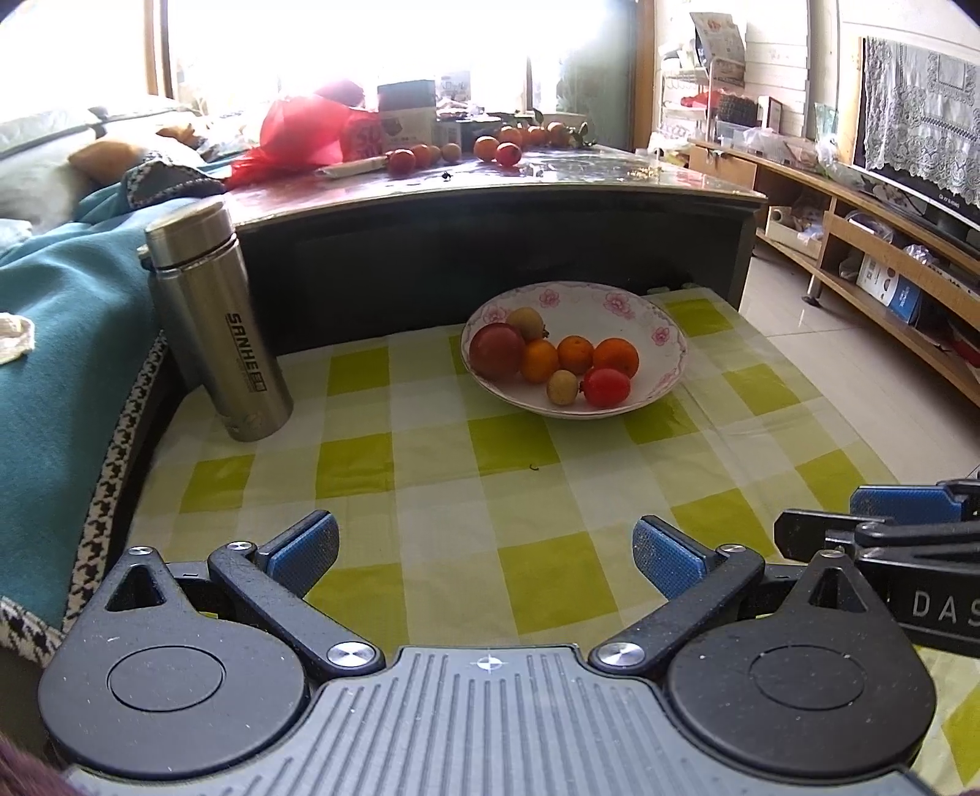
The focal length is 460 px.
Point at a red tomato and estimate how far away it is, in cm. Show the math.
Location: (606, 386)
Edge pixels: (581, 388), (630, 388)
Apparent size = 630 - 581 = 49 px
Physical size ≈ 3.6 cm
Depth = focal length × physical size / apparent size = 460 × 3.6 / 49 = 33.8 cm
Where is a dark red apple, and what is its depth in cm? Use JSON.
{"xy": [497, 351], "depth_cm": 32.6}
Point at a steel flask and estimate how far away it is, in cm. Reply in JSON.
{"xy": [215, 318], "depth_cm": 26.8}
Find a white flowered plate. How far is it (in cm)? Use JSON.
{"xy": [643, 318], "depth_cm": 39.0}
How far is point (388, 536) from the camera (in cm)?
26.9
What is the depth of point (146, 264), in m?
0.31
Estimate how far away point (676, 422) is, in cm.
32.7
